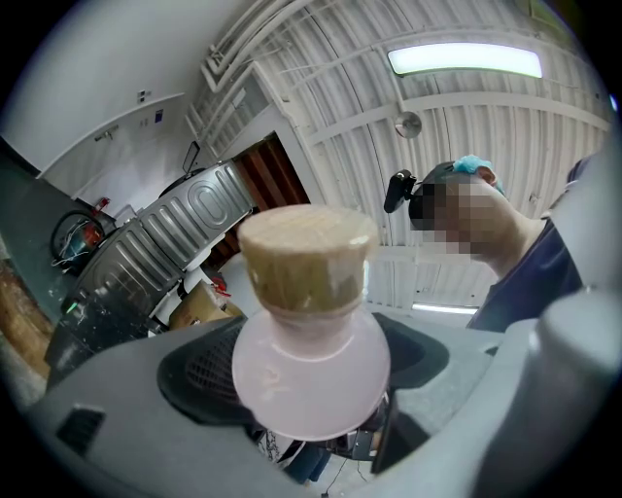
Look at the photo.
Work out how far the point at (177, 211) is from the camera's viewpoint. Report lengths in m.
The point at (177, 211) sits about 0.780 m away.

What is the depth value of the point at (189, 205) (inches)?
Somewhere near 33.1 in.

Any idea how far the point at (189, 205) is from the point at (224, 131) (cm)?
Straight line: 194.1 cm.

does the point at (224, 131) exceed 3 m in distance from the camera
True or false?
False

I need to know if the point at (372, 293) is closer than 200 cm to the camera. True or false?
False

